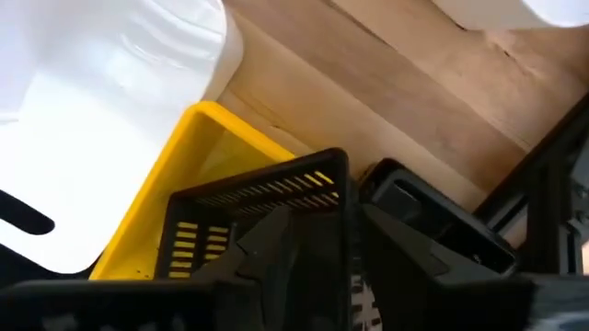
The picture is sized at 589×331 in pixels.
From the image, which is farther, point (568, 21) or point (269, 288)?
point (568, 21)

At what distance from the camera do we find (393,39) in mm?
214

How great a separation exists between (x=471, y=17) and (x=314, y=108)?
11.9 cm

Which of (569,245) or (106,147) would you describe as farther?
(106,147)

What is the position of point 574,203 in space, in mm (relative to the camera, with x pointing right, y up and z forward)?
(178, -24, 191)

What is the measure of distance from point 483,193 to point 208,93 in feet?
0.777

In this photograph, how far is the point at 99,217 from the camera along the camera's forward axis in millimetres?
271

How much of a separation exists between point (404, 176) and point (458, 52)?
0.351ft

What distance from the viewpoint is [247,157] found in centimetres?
23.6

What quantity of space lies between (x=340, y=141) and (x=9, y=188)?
29.8 centimetres

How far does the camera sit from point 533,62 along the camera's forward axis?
21.4cm

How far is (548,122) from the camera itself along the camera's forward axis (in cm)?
22.6

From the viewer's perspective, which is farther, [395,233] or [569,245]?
[569,245]

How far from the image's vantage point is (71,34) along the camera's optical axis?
223 mm

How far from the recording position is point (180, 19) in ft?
0.710

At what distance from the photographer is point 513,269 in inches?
8.12

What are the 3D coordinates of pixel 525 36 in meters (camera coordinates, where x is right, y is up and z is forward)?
(0.160, 0.092, 0.209)

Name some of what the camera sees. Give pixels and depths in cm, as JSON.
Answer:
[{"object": "yellow basket", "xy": [199, 146], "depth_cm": 21.0}]
